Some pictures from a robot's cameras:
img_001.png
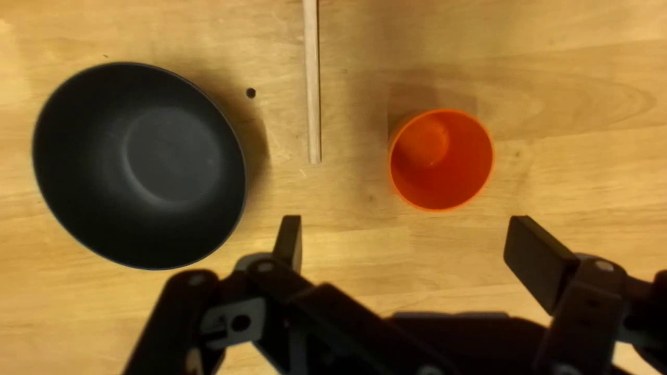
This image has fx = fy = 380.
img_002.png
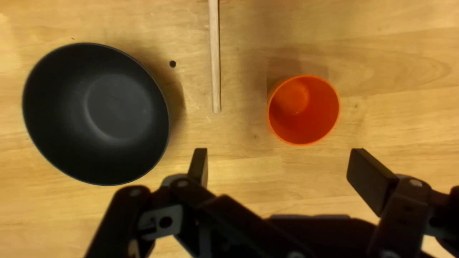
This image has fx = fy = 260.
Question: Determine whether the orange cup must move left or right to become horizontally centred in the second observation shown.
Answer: Left

